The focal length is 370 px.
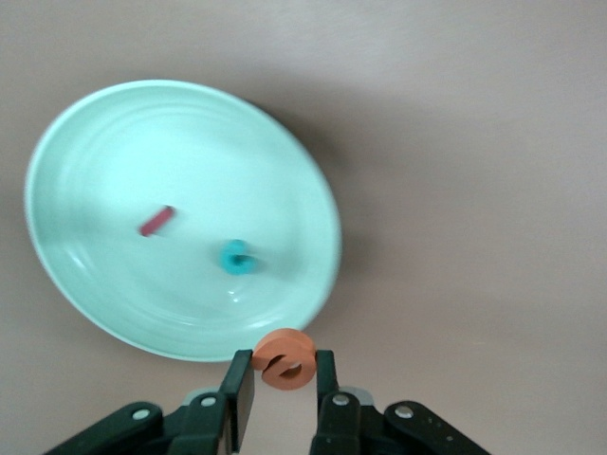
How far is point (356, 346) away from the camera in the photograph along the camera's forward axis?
299mm

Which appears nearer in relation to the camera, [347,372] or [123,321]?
[123,321]

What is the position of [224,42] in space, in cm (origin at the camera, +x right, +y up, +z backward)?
(-4.7, 10.9, -21.0)

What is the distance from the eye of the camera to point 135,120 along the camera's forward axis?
21.8cm

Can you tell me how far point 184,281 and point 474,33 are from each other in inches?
9.62

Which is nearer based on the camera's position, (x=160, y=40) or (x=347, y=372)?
(x=160, y=40)

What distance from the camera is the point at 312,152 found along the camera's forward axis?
235 millimetres

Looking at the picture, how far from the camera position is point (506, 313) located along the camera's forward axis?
0.926 ft

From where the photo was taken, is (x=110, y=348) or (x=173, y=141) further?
(x=110, y=348)

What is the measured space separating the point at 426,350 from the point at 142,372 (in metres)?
0.242

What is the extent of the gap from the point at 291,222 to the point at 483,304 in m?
0.161

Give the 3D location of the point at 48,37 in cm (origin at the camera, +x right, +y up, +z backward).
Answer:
(-14.9, 11.2, -21.1)

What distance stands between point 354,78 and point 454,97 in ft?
0.202

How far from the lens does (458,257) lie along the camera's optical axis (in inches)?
10.37

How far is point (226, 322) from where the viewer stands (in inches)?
10.94

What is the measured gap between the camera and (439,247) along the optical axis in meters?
0.261

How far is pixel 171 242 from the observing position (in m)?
0.257
